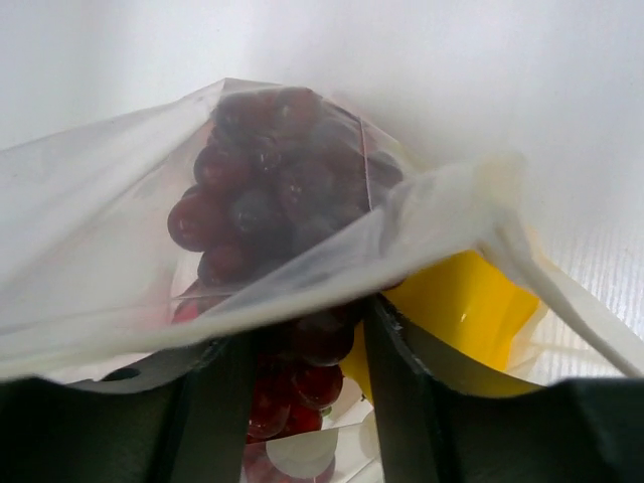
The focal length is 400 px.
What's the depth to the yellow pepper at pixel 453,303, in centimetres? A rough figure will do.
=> 15 cm
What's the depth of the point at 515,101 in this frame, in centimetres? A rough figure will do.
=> 22 cm
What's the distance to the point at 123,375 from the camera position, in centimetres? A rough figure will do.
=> 7 cm
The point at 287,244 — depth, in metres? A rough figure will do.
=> 0.15 m
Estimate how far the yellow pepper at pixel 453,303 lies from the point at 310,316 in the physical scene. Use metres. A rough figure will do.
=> 0.06 m
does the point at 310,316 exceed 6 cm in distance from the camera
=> yes
